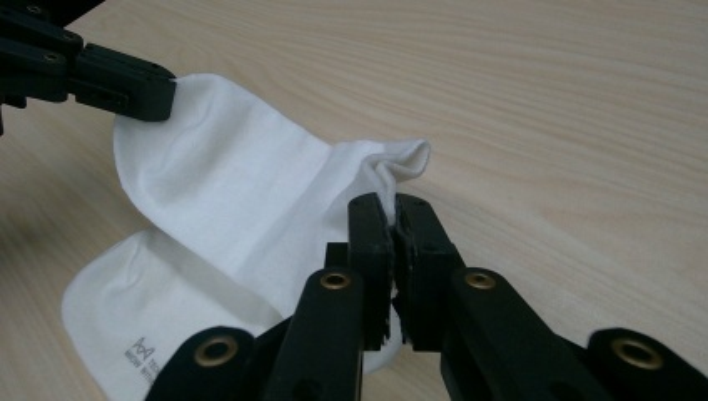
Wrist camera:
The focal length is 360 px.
Under 10 centimeters from the camera, the surface at column 616, row 271? Write 1 for yes and 0 for no.
0

The surface at column 616, row 271 from the surface at column 374, row 86, distance?
Approximately 17.6 centimeters

which is nearer, the surface at column 416, row 318 or the surface at column 615, row 294
The surface at column 416, row 318

